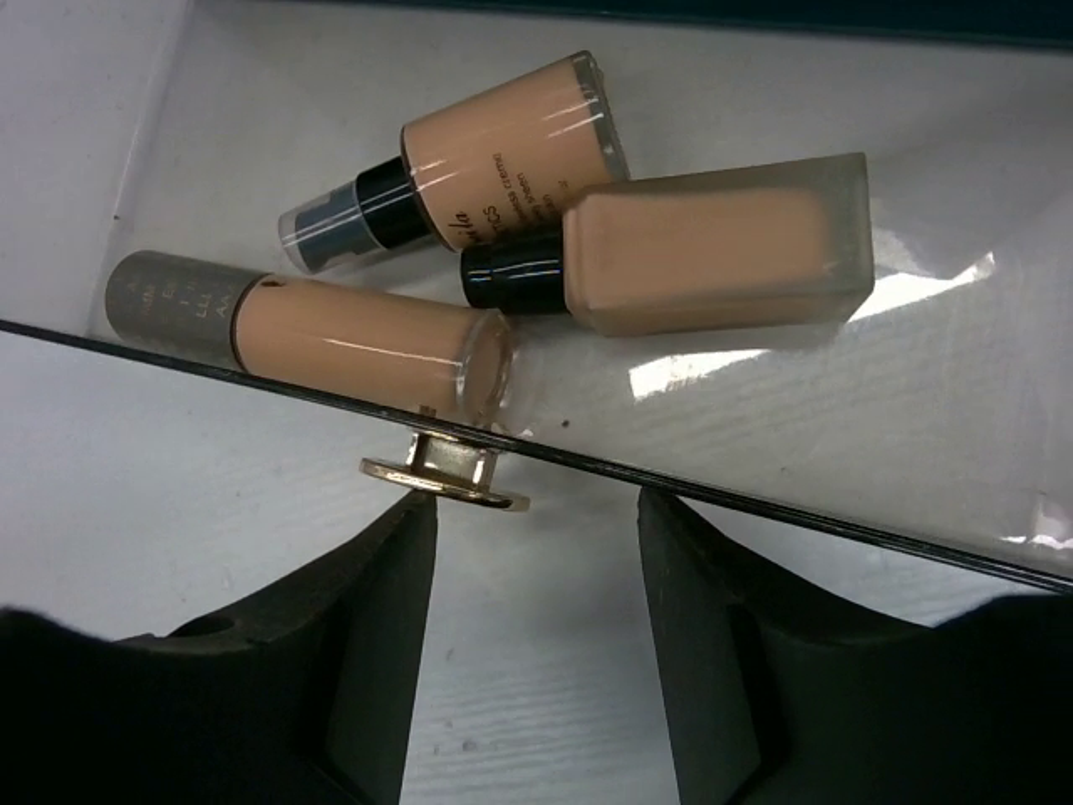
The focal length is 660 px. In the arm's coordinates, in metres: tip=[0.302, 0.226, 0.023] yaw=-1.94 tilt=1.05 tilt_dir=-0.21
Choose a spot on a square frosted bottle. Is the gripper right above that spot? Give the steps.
Square frosted bottle: at (721, 252)
Where the gripper would land: (572, 514)
Error right in the picture ≈ 0.043 m
Error up in the picture ≈ 0.057 m
Picture right, in the arm's axes = (cos(yaw), sin(yaw)) = (cos(-1.94), sin(-1.94)) = (-0.361, -0.933)
Picture up, in the arm's axes = (-sin(yaw), cos(yaw)) = (0.933, -0.361)
Move = error right × picture right + error up × picture up = 0.043 × (-0.361, -0.933) + 0.057 × (0.933, -0.361) = (0.038, -0.061) m
Goal = tip + move = (0.302, 0.226) + (0.038, -0.061) = (0.340, 0.165) m
Distance to move = √(0.038² + (-0.061)²) = 0.072 m
Lined up (within 0.02 m)? 0.072 ≥ 0.02, so no
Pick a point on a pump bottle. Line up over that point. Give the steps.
Pump bottle: at (488, 141)
Where the gripper would land: (572, 514)
Error right in the picture ≈ -0.010 m
Error up in the picture ≈ 0.089 m
Picture right, in the arm's axes = (cos(yaw), sin(yaw)) = (cos(-1.94), sin(-1.94)) = (-0.361, -0.933)
Picture up, in the arm's axes = (-sin(yaw), cos(yaw)) = (0.933, -0.361)
Move = error right × picture right + error up × picture up = -0.010 × (-0.361, -0.933) + 0.089 × (0.933, -0.361) = (0.087, -0.023) m
Goal = tip + move = (0.302, 0.226) + (0.087, -0.023) = (0.389, 0.203) m
Distance to move = √(0.087² + (-0.023)²) = 0.090 m
Already lined up (within 0.02 m)? 0.090 ≥ 0.02, so no
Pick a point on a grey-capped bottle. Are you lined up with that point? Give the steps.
Grey-capped bottle: at (337, 336)
Where the gripper would land: (572, 514)
Error right in the picture ≈ -0.054 m
Error up in the picture ≈ 0.046 m
Picture right, in the arm's axes = (cos(yaw), sin(yaw)) = (cos(-1.94), sin(-1.94)) = (-0.361, -0.933)
Picture up, in the arm's axes = (-sin(yaw), cos(yaw)) = (0.933, -0.361)
Move = error right × picture right + error up × picture up = -0.054 × (-0.361, -0.933) + 0.046 × (0.933, -0.361) = (0.062, 0.034) m
Goal = tip + move = (0.302, 0.226) + (0.062, 0.034) = (0.364, 0.260) m
Distance to move = √(0.062² + 0.034²) = 0.071 m
Lined up (within 0.02 m)? 0.071 ≥ 0.02, so no
